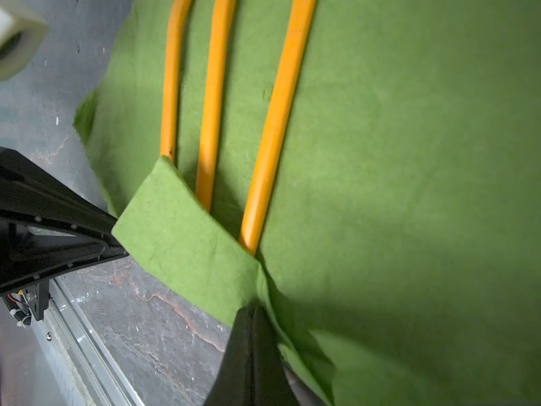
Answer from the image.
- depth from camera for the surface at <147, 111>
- 12 cm
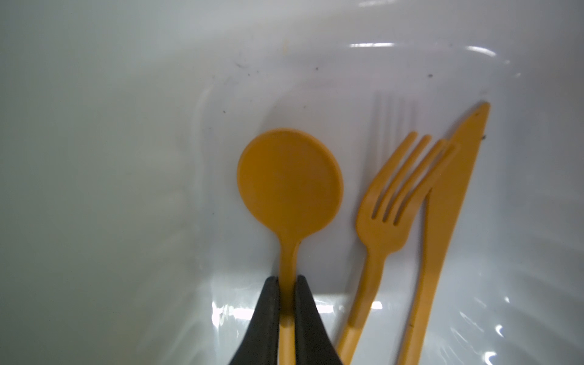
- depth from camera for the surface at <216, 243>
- 10 cm
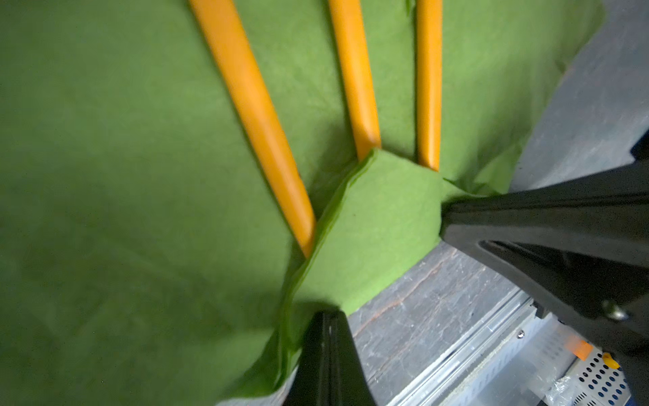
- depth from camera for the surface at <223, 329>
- 8 cm
